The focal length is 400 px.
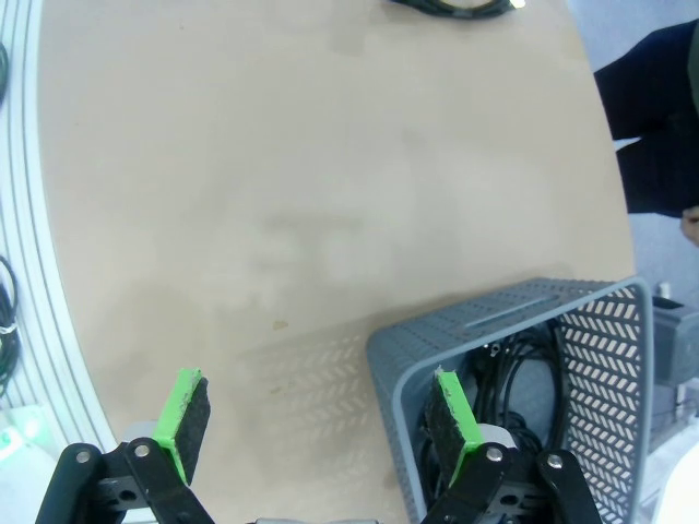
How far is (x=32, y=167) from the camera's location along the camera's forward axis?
28.6 cm

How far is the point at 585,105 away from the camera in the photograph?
0.368 meters

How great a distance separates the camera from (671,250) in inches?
55.68

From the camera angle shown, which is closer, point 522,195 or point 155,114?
point 155,114

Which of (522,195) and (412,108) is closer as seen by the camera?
(412,108)

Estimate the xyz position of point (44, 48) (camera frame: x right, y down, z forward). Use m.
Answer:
(-0.323, -0.232, 0.276)

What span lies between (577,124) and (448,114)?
0.160 m

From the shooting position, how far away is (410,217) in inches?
13.51

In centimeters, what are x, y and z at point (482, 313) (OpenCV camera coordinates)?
(9.8, 3.3, 28.6)

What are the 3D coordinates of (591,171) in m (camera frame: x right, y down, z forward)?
(0.264, -0.108, 0.373)

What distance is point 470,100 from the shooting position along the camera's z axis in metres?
0.346

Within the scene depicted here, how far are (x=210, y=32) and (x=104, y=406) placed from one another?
36.4cm

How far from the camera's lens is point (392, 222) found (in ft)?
1.119

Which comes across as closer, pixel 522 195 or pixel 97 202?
pixel 97 202

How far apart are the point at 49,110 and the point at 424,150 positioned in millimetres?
368

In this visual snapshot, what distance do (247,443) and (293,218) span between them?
0.683ft

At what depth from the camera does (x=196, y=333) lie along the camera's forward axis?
320 mm

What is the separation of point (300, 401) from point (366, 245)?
0.150 meters

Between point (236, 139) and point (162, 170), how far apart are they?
0.070 m

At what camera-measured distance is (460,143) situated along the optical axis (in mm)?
347

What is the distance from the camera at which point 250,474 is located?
334mm
